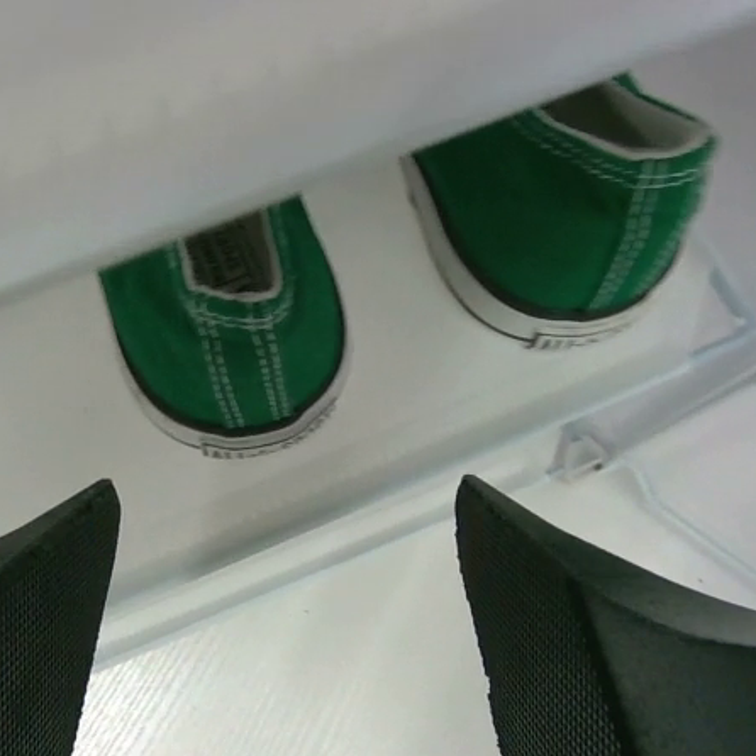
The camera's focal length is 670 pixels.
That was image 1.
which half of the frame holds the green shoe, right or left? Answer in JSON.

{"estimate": "right"}

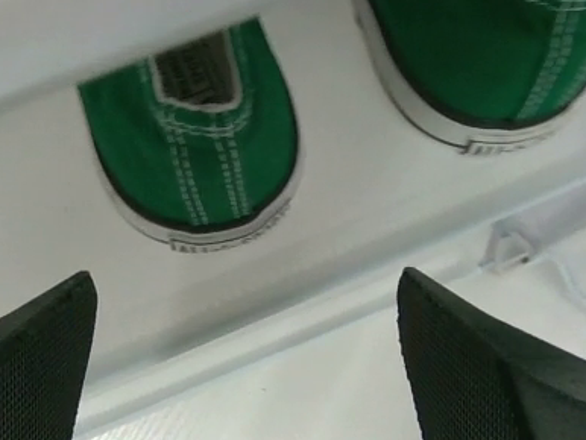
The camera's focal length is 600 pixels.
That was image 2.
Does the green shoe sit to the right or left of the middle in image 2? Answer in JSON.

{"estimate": "right"}

